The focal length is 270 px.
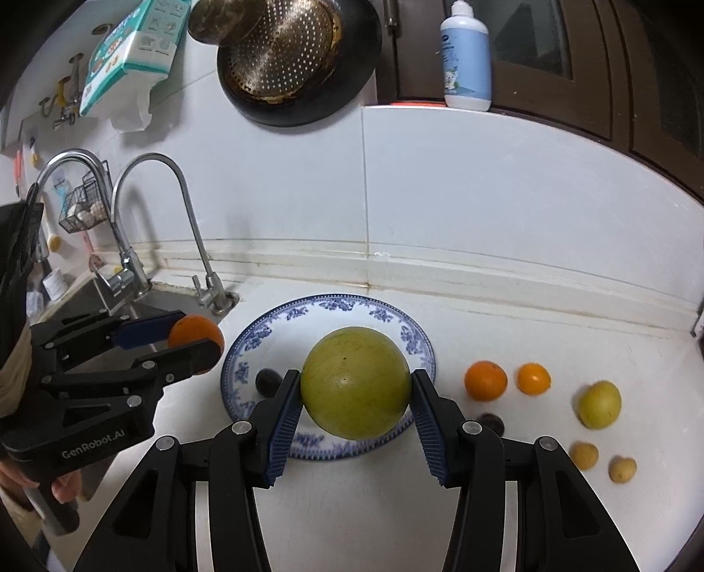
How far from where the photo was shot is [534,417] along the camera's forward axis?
0.633ft

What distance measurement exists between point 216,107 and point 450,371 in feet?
1.512

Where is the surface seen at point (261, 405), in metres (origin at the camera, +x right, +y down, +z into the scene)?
(-0.034, 0.037, 0.089)

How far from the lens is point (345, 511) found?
0.149 meters

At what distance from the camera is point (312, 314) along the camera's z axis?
32.6 cm

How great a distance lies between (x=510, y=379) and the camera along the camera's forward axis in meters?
0.234

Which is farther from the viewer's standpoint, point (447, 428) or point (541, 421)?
point (541, 421)

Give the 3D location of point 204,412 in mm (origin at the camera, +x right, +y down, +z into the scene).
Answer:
(-147, 108, 218)

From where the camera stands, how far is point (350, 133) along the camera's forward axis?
0.276 meters

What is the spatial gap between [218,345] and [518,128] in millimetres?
345

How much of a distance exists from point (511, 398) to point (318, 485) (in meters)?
0.187

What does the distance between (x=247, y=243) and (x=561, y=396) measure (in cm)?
48.2

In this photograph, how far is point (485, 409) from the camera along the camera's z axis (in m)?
0.211

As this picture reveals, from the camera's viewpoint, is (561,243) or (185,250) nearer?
(561,243)

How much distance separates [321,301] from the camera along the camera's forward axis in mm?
340

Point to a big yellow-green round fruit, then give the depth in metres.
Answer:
(356, 387), 0.096 metres

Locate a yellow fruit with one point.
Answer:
(599, 404)

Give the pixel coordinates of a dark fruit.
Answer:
(491, 422)

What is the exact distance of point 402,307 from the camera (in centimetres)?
34.0

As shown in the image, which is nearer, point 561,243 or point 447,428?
point 447,428
